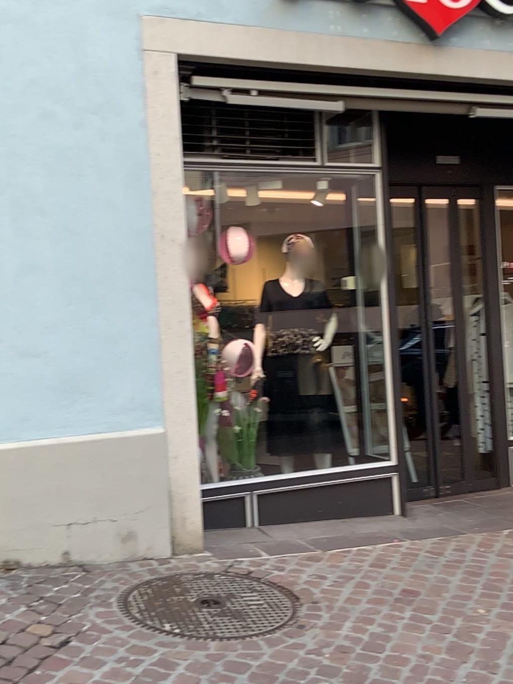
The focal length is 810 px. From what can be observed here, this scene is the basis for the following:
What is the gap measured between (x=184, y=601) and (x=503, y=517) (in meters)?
2.23

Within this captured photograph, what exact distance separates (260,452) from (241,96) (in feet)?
6.82

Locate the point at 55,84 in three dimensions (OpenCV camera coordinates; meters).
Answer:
(-0.94, -1.21, 3.76)

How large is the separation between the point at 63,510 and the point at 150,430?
0.55m

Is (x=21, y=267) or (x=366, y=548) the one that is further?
(x=366, y=548)

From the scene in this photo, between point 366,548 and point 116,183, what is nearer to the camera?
point 116,183

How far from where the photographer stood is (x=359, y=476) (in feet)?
16.1

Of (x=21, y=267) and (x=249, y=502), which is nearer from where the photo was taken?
(x=21, y=267)

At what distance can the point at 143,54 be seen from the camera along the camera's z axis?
12.9ft

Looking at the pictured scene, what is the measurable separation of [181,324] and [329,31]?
179cm

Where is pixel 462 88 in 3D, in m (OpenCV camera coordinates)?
(1.19, -1.46, 4.68)

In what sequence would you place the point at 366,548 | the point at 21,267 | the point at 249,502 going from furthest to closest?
the point at 249,502, the point at 366,548, the point at 21,267

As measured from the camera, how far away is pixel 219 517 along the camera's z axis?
454cm

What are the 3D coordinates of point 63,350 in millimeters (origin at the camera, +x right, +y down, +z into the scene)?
(-906, 40, 3770)

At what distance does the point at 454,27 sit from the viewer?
4.72 meters

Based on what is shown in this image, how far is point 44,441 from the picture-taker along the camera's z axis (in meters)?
3.72

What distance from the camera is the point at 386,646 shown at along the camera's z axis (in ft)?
9.67

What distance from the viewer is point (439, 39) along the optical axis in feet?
15.3

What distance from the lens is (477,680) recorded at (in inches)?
106

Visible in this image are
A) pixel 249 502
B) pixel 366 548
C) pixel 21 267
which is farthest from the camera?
pixel 249 502

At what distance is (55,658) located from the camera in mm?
2746

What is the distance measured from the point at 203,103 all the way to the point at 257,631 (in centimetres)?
277

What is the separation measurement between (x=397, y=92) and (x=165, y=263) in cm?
176
